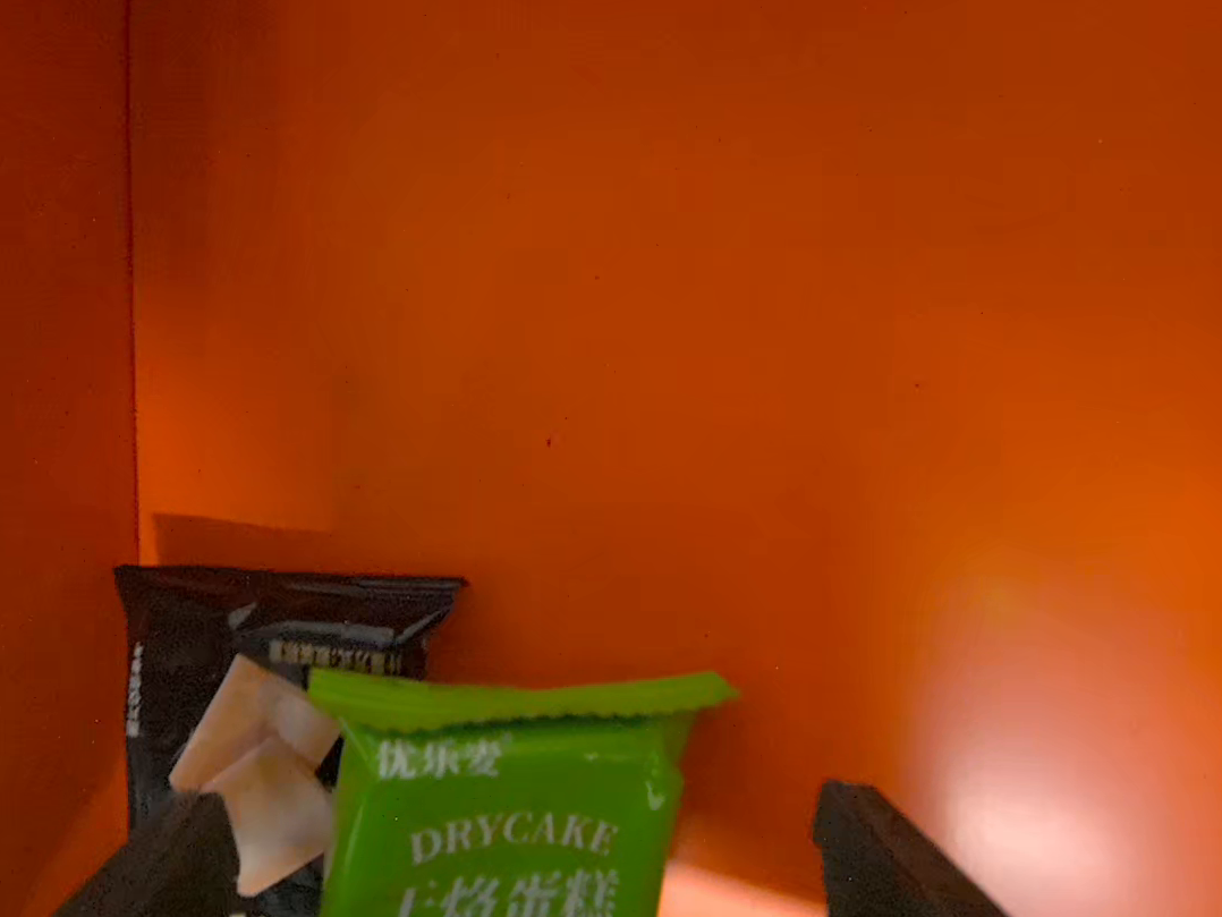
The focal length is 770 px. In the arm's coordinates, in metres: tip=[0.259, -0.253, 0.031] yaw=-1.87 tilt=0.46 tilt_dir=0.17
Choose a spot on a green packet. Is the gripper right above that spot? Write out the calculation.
Green packet: at (503, 858)
Going straight down, the gripper lands at: (507, 820)
Gap right in the image ≈ 0.000 m
Gap up in the image ≈ -0.003 m
Image right, in the arm's axes = (cos(yaw), sin(yaw)) = (cos(-1.87), sin(-1.87)) = (-0.295, -0.956)
Image up, in the arm's axes = (-sin(yaw), cos(yaw)) = (0.956, -0.295)
Move = gap right × image right + gap up × image up = 0.000 × (-0.295, -0.956) + (-0.003) × (0.956, -0.295) = (-0.003, 0.001) m
Target = tip + move = (0.259, -0.253) + (-0.003, 0.001) = (0.256, -0.252) m
Length of the move = √((-0.003)² + 0.001²) = 0.003 m
Lined up (within 0.02 m)? 0.003 < 0.02, so yes
